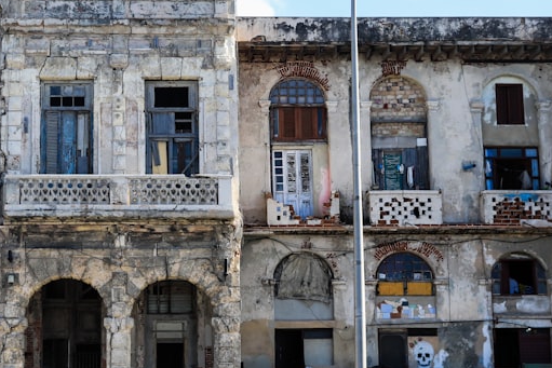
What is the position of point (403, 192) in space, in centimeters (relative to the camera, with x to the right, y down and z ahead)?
(341, 24, 2775)

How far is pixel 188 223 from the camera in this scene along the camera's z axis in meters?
24.6

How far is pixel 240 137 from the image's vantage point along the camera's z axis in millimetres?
27840

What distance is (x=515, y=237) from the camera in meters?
28.2

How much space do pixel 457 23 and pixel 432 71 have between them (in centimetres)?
152

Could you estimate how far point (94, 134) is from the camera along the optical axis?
25163mm

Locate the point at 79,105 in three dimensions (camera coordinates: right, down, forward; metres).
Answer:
(-4.95, -1.99, 25.46)

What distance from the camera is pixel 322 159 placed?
2820 centimetres

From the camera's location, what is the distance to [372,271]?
27.8 m

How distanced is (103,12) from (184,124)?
3.47 meters

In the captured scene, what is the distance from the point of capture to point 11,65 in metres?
25.1

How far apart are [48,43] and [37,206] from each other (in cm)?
423

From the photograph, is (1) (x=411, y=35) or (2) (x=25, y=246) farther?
(1) (x=411, y=35)

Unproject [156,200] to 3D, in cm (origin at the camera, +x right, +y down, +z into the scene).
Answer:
(-289, 39, 2448)

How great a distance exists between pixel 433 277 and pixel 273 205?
188 inches

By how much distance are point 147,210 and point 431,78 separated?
9.32 meters

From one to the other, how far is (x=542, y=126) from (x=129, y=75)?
11717mm

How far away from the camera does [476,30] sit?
28.9 m

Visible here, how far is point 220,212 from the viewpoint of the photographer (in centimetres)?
2434
